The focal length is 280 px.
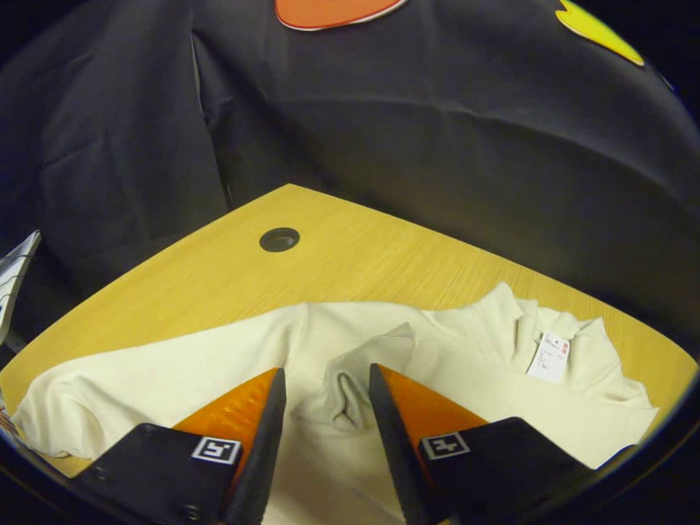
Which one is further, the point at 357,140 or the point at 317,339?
the point at 357,140

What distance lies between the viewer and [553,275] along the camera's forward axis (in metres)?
0.290

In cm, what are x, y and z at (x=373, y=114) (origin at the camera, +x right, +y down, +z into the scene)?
(3.7, -23.4, 32.3)

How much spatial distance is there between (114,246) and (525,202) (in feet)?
3.186

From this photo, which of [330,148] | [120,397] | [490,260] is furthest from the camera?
[330,148]

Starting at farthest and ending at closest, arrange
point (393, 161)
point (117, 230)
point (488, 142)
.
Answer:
point (117, 230), point (393, 161), point (488, 142)

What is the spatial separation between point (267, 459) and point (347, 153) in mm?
428

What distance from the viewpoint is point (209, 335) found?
226mm

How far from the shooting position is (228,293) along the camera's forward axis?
0.279 meters

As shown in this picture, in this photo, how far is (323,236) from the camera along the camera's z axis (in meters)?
0.364

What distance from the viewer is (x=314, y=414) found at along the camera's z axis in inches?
6.32

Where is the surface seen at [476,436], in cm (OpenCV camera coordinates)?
(4.5, 6.7, 6.7)

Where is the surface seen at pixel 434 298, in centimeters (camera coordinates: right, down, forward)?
(8.8, 4.2, 27.0)

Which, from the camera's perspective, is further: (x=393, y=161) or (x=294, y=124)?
(x=294, y=124)

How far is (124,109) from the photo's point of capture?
377 mm

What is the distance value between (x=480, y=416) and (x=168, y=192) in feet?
2.520

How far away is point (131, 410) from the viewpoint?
5.67 inches

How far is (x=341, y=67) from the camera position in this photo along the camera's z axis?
0.294 metres

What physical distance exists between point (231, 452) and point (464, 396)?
0.552ft

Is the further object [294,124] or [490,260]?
[294,124]

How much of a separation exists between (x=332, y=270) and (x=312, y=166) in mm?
263

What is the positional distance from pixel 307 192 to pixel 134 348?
0.400m

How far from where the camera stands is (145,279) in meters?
0.293
